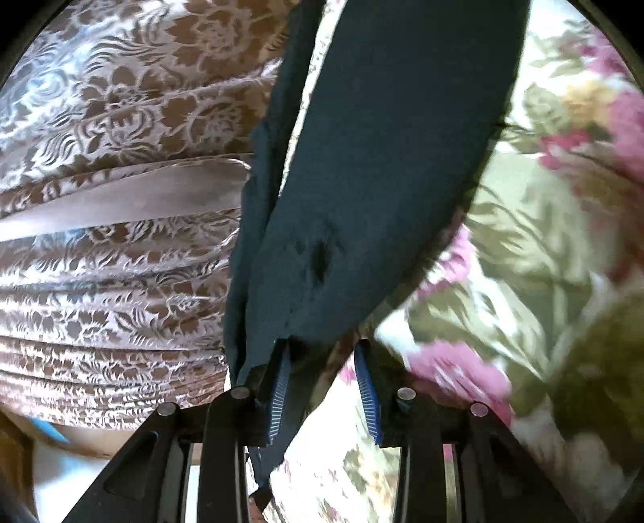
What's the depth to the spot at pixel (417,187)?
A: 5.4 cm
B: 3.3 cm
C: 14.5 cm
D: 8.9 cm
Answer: D
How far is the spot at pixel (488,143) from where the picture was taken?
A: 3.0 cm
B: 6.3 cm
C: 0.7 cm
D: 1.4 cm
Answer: B
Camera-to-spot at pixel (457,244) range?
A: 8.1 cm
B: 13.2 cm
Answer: A
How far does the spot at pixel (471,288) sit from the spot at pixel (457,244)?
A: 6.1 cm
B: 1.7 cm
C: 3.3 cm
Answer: B
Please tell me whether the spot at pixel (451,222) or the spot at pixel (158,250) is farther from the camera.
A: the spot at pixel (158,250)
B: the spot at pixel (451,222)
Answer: A
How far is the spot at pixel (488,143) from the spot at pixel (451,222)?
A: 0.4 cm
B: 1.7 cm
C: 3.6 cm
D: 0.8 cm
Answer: C
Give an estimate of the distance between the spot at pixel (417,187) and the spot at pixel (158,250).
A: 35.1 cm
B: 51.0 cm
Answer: B
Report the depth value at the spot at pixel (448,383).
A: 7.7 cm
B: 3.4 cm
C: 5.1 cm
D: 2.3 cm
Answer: A
